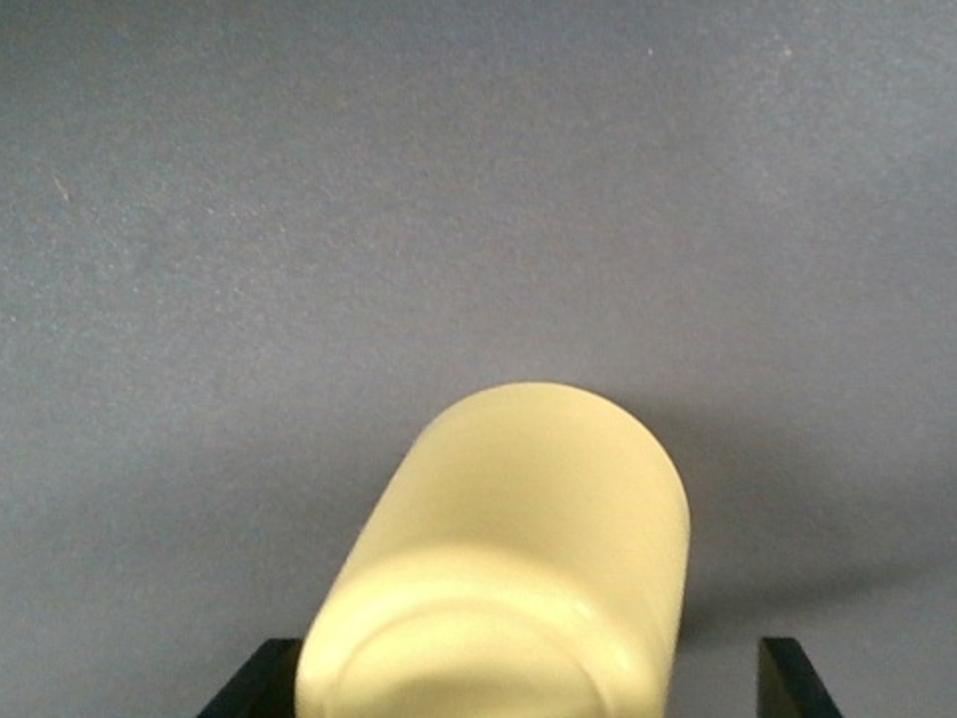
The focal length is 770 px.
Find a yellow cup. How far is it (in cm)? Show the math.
Pixel: (485, 669)
Opposite edges: (327, 600), (672, 655)
Size in the image = √((672 − 327)² + (655 − 600)²) = 349 px
Real size ≈ 5.5 cm
Distance = focal length × real size ÷ size in the image = 770 × 5.5 ÷ 349 = 12.1 cm
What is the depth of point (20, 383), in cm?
19.3
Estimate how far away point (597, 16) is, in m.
0.172
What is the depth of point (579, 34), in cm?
17.3
